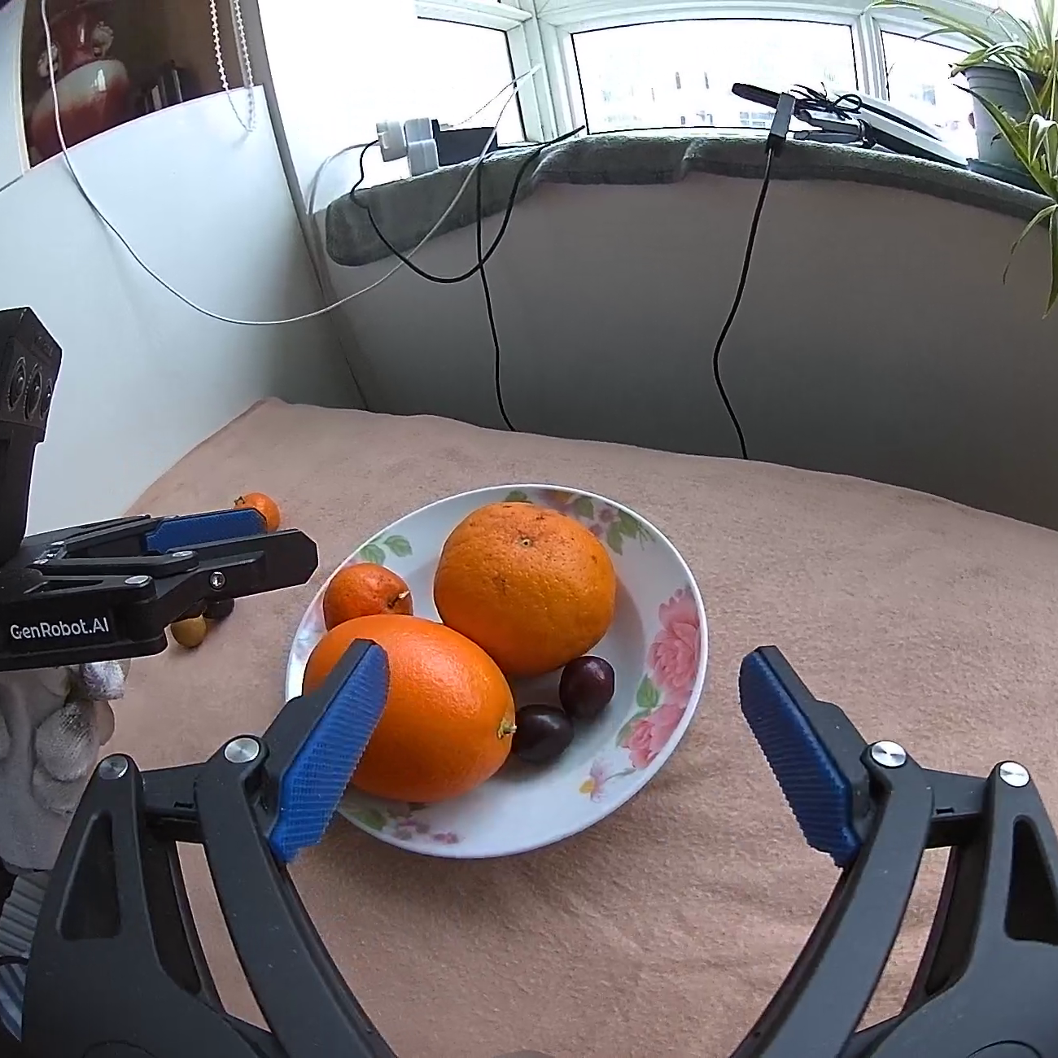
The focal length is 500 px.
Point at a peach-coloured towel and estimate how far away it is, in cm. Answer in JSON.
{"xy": [971, 637], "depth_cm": 17.4}
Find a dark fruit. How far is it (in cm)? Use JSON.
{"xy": [587, 688], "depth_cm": 17.7}
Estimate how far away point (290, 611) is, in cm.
26.1
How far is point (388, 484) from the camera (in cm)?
33.4
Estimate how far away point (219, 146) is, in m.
0.343
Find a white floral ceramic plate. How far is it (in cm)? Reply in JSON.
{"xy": [654, 644], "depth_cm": 19.0}
